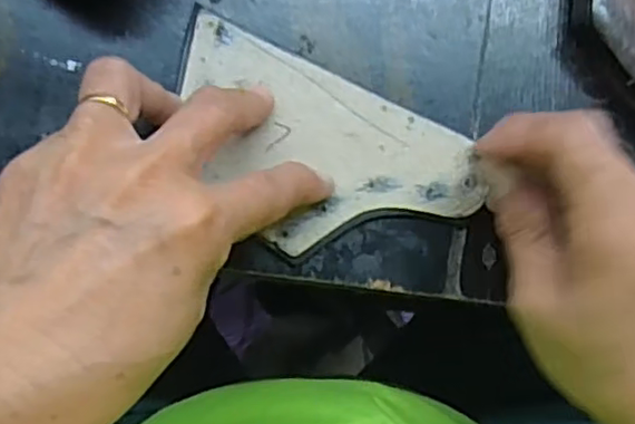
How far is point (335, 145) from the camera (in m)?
0.29
